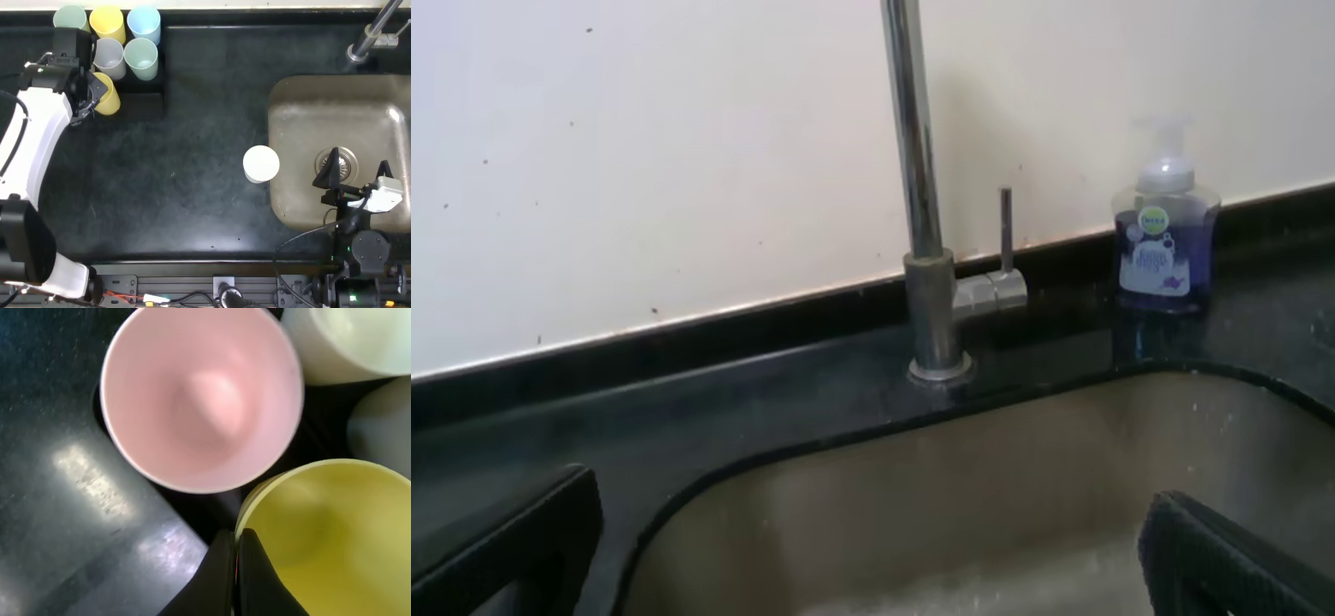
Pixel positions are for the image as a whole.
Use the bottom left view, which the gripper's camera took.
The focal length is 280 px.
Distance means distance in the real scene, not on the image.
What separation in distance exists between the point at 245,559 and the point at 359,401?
15.7cm

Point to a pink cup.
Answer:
[202,397]

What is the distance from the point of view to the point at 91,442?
0.190 m

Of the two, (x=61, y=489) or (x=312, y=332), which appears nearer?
(x=312, y=332)

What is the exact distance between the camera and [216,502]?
19.3cm

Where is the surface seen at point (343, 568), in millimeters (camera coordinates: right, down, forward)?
(75, 58, 146)

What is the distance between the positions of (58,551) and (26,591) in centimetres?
3.5

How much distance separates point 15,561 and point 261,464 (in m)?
0.186

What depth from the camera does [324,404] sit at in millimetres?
187

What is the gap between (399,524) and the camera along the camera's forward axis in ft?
0.393

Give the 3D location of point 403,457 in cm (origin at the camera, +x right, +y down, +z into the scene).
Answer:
(9.4, -0.2, 12.5)

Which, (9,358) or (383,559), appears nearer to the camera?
(383,559)

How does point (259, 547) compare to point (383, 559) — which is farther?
point (383, 559)

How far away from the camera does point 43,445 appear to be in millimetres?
189

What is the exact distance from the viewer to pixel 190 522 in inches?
7.65

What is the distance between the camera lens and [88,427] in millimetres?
189

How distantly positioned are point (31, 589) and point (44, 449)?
97mm

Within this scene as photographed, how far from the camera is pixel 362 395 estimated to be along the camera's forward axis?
0.187 metres
